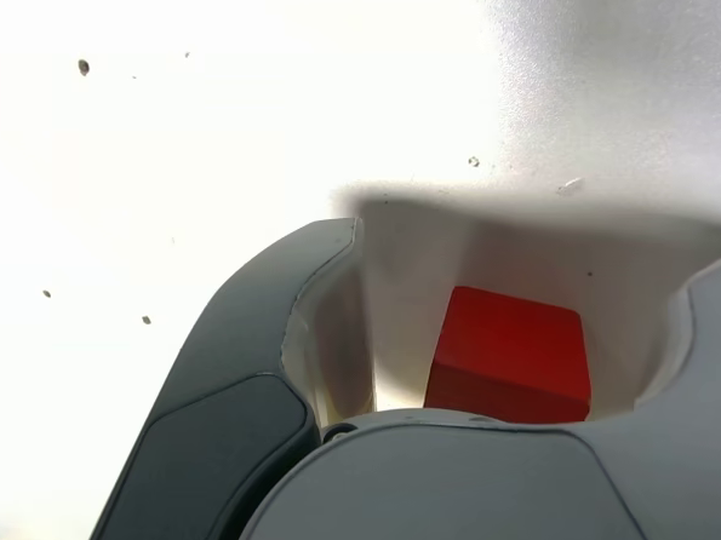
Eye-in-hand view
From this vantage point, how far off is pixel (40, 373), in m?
0.267 m
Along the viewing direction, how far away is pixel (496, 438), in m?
0.058 m
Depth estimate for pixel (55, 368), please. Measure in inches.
10.2 in
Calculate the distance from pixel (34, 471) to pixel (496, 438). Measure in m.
0.396 m
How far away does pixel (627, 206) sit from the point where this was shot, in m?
0.126 m
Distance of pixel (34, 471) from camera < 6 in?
No
